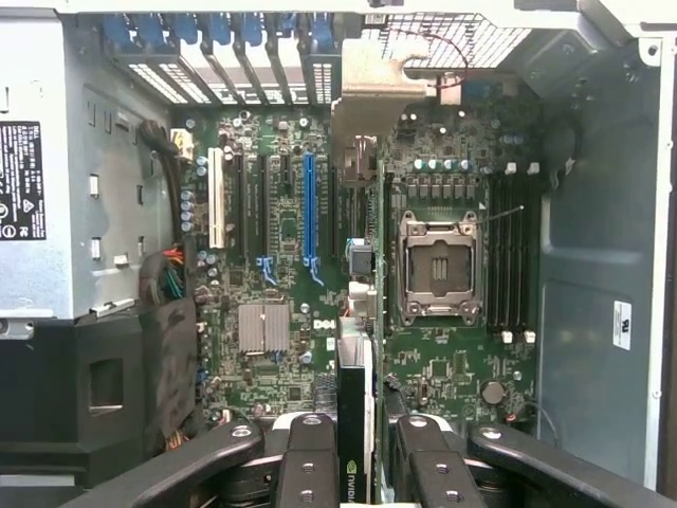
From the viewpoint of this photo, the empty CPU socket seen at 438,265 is 37 centimetres away.
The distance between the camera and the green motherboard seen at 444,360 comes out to 38 centimetres.
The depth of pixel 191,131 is 37 centimetres.
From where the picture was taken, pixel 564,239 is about 34 centimetres away.
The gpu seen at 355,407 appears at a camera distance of 12 centimetres.
